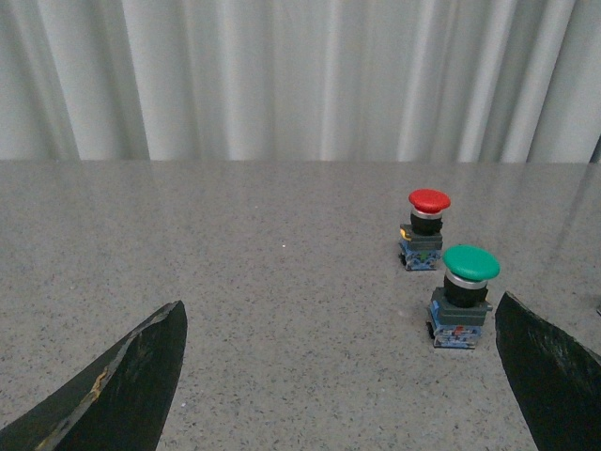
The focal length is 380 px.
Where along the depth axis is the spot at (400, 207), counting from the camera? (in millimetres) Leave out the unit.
506

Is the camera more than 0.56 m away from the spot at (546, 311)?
No

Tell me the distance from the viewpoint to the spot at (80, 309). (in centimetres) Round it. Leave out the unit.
32

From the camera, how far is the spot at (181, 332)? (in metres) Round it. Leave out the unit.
0.09

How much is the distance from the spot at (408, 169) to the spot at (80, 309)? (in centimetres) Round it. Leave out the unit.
52

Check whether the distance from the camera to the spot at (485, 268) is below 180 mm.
No

